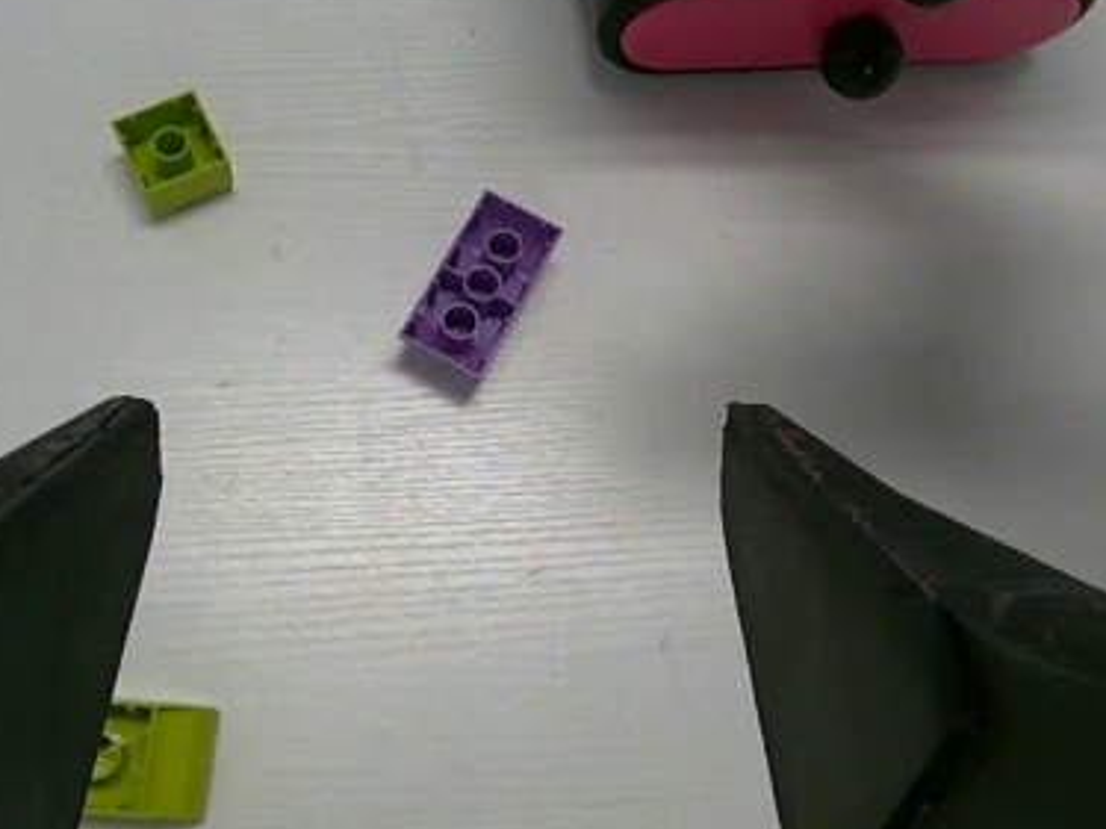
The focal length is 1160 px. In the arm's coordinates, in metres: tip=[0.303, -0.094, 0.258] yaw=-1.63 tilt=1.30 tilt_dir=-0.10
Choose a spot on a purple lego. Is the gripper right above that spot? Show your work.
Purple lego: pixel (482, 284)
Where the gripper would land: (359, 655)
Offset right in the image ≈ 0.037 m
Offset up in the image ≈ 0.125 m
Image right, in the arm's axes = (cos(yaw), sin(yaw)) = (cos(-1.63), sin(-1.63)) = (-0.059, -0.998)
Image up, in the arm's axes = (-sin(yaw), cos(yaw)) = (0.998, -0.059)
Move = offset right * image right + offset up * image up = 0.037 * (-0.059, -0.998) + 0.125 * (0.998, -0.059) = (0.123, -0.044) m
Goal = tip + move = (0.303, -0.094) + (0.123, -0.044) = (0.426, -0.138) m
Length of the move = sqrt(0.123^2 + (-0.044)^2) = 0.131 m
Lined up (within 0.02 m)? 0.131 >= 0.02, so no
